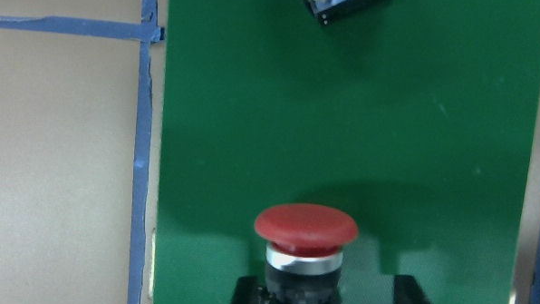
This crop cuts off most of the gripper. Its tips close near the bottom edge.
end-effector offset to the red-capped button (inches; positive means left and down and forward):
[0.3, -1.2, -0.4]
